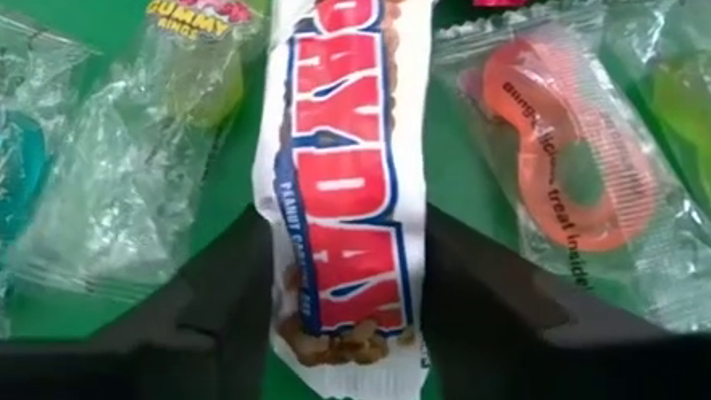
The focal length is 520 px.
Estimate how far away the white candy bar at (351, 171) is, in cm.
9.2
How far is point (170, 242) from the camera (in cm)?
11.7
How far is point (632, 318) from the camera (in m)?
0.061
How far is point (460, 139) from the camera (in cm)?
11.7
